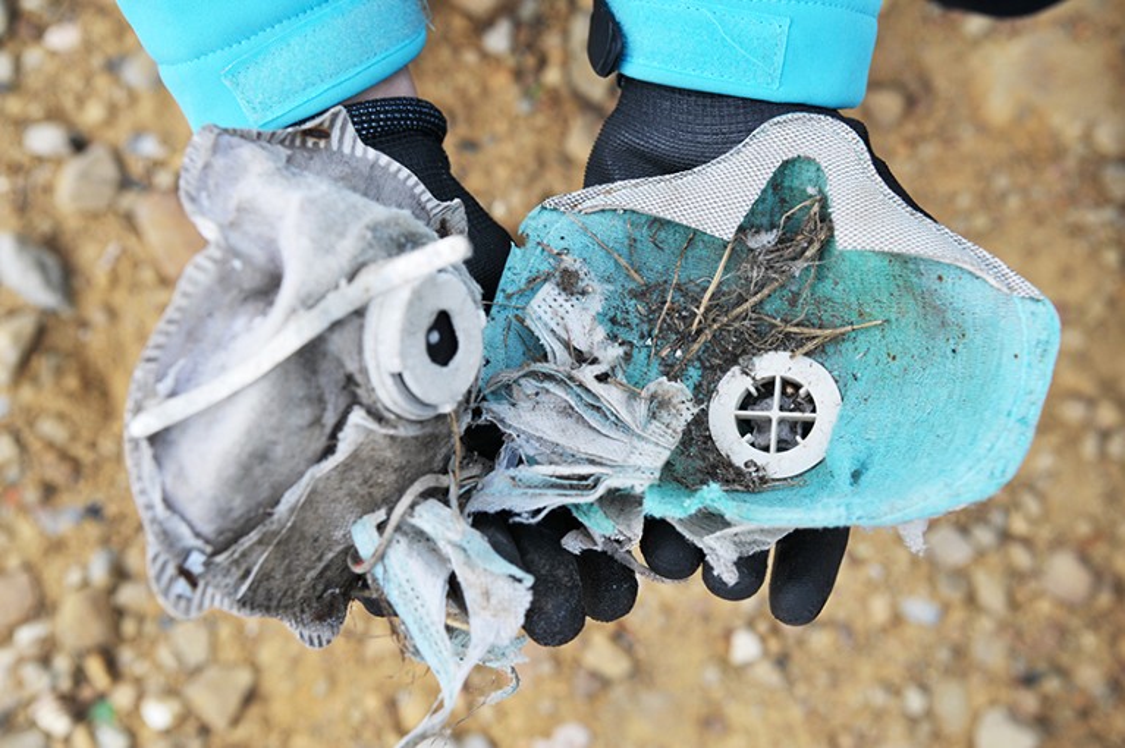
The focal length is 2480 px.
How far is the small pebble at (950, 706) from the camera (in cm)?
93.5
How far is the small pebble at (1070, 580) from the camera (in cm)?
94.3
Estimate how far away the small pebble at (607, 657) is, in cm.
93.7
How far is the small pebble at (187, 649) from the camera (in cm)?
94.3
